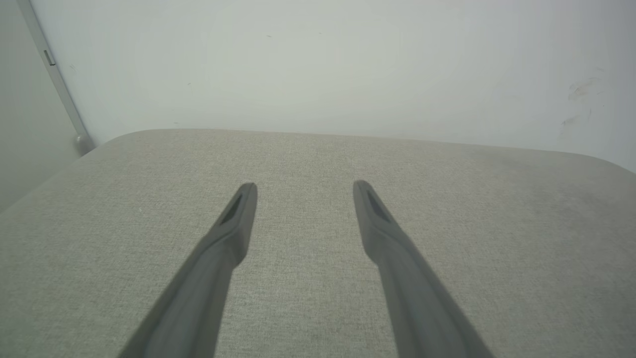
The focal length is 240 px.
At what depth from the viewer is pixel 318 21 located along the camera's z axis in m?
0.558

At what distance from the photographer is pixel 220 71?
2.046 feet

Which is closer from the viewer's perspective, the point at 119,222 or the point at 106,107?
the point at 119,222

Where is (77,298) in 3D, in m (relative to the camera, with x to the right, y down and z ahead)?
(-0.204, 0.110, 0.196)

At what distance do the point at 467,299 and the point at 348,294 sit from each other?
10.9cm

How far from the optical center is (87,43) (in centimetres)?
58.9

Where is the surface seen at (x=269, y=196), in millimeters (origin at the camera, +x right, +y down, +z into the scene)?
(-60, 34, 312)

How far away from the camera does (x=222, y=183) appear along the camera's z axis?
0.331 metres

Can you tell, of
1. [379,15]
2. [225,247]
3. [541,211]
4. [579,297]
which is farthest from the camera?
[379,15]

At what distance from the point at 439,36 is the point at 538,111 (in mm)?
375

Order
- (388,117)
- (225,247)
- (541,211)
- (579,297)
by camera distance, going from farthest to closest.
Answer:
1. (388,117)
2. (541,211)
3. (579,297)
4. (225,247)

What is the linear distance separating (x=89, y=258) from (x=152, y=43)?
56.8 centimetres

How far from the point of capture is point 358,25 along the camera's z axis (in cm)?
56.1

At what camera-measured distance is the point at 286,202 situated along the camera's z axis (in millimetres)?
304

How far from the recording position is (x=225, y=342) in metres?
0.178

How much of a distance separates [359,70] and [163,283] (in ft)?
1.923

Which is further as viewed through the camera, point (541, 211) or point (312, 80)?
point (312, 80)

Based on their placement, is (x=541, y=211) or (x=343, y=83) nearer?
(x=541, y=211)

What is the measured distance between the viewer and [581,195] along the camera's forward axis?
1.167 feet

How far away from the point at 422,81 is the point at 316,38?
0.290 meters

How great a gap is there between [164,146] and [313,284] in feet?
1.194

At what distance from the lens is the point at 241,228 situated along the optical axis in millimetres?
82

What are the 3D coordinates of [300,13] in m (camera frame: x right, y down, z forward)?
(-0.036, -0.354, 0.551)
